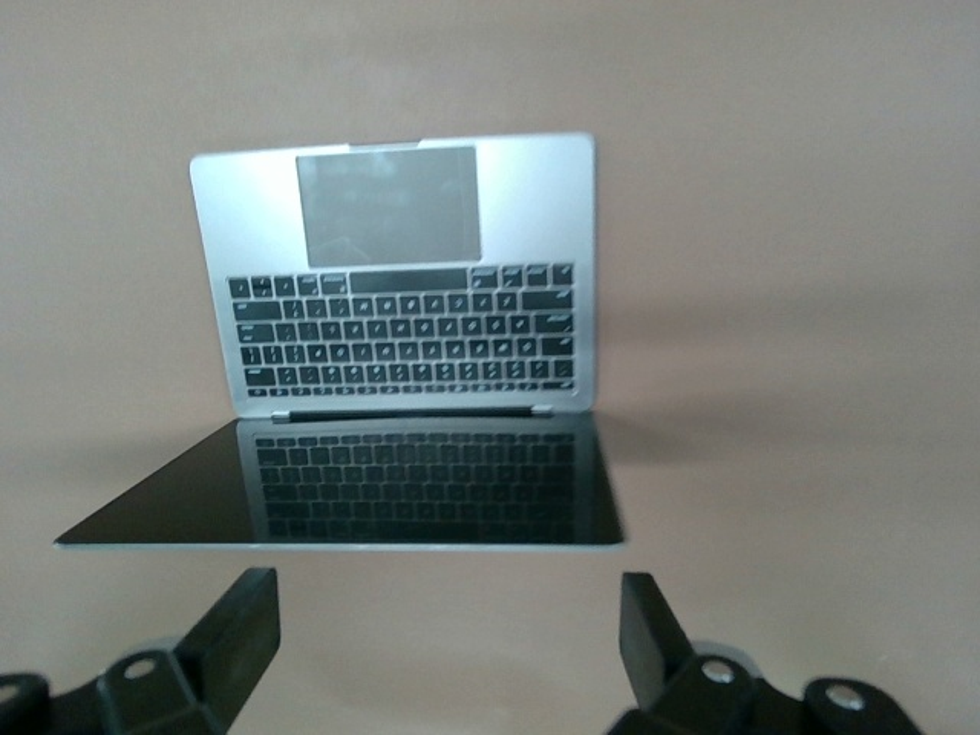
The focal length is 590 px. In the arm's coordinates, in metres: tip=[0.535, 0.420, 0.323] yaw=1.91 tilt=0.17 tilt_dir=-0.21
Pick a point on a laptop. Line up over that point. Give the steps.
Laptop: at (406, 314)
Going straight down, the gripper lands at: (510, 343)
Offset right in the picture: about -0.082 m
Offset up in the picture: about 0.024 m
Picture right, in the arm's axes = (cos(yaw), sin(yaw)) = (cos(1.91), sin(1.91)) = (-0.333, 0.943)
Picture up, in the arm's axes = (-sin(yaw), cos(yaw)) = (-0.943, -0.333)
Move = offset right * picture right + offset up * picture up = -0.082 * (-0.333, 0.943) + 0.024 * (-0.943, -0.333) = (0.005, -0.085) m
Target = tip + move = (0.535, 0.420) + (0.005, -0.085) = (0.540, 0.335) m
Distance to move = sqrt(0.005^2 + (-0.085)^2) = 0.085 m
Lined up already (within 0.02 m)? 0.085 >= 0.02, so no
